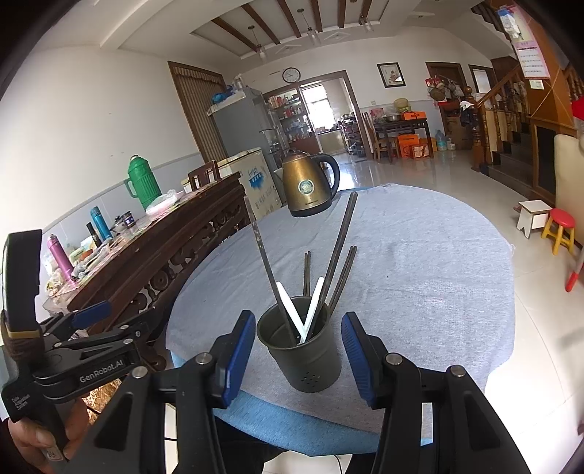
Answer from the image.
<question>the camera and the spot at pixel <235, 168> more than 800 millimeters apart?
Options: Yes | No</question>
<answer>Yes</answer>
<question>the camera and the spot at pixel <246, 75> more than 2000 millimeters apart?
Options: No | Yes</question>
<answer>Yes</answer>
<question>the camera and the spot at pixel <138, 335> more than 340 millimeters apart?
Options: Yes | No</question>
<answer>No</answer>
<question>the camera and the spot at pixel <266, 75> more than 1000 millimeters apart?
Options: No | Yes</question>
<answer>Yes</answer>
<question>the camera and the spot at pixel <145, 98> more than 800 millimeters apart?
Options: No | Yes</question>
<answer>Yes</answer>
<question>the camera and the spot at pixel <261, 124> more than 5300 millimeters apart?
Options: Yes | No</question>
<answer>No</answer>
